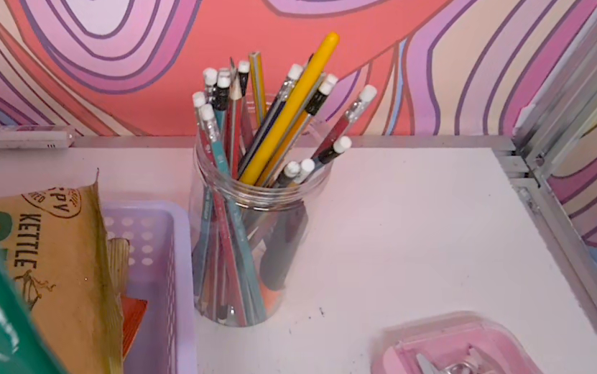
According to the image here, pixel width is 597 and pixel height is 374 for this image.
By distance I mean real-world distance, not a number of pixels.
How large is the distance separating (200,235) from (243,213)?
0.05m

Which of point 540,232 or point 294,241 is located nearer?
point 294,241

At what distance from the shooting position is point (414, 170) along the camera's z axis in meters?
0.56

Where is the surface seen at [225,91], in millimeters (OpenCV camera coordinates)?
(-43, -51, 286)

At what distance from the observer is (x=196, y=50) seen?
1.599ft

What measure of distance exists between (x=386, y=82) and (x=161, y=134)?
23.6 centimetres

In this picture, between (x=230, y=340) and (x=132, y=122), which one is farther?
(x=132, y=122)

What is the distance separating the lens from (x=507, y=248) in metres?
0.52

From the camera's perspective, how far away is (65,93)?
0.48 m

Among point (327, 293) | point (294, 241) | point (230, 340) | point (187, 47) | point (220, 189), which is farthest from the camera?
point (187, 47)

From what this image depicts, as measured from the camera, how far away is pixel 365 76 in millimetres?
547

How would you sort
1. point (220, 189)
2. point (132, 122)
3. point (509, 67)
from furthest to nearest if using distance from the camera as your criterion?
point (509, 67) → point (132, 122) → point (220, 189)

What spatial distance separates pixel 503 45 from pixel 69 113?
430 mm

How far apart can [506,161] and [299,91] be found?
1.210 ft

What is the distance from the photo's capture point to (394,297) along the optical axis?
0.45 m

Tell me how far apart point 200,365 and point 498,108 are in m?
0.41

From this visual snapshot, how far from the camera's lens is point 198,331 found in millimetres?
377

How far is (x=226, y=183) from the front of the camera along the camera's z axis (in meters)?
0.30

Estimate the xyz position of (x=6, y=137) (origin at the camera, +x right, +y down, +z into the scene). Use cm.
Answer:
(-30.3, -5.4, 45.3)

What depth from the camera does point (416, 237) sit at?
500 millimetres

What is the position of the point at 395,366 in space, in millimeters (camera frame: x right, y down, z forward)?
(65, 122, 384)

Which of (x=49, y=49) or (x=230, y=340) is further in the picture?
(x=49, y=49)

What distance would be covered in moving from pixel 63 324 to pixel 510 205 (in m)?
0.45
